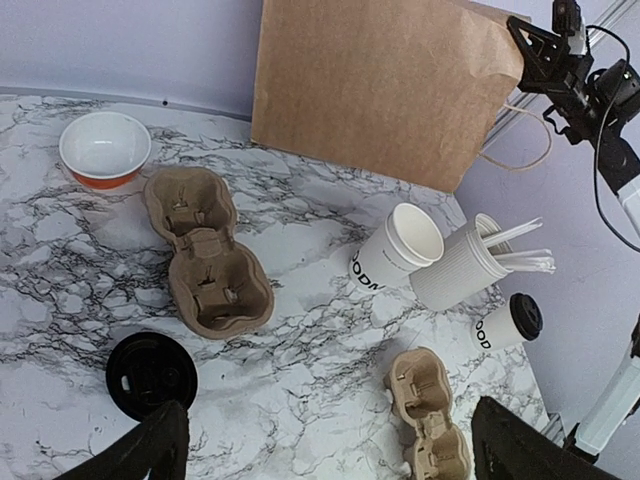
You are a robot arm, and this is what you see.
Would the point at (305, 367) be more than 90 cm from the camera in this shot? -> no
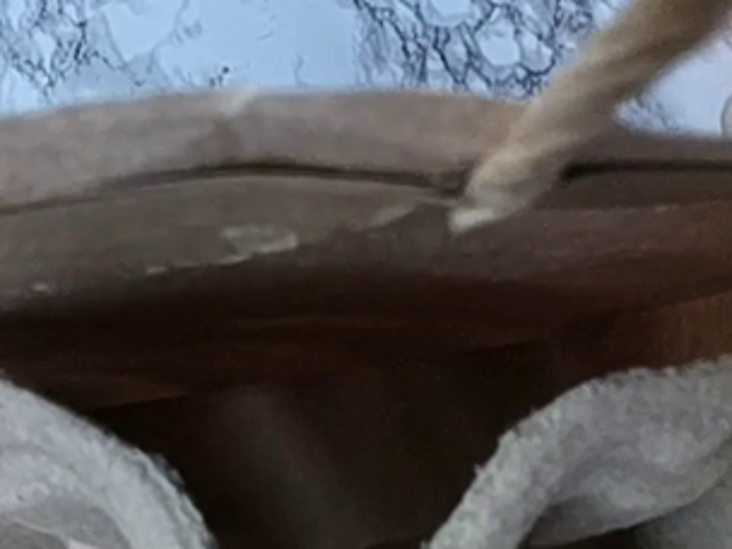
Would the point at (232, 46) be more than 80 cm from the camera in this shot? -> no
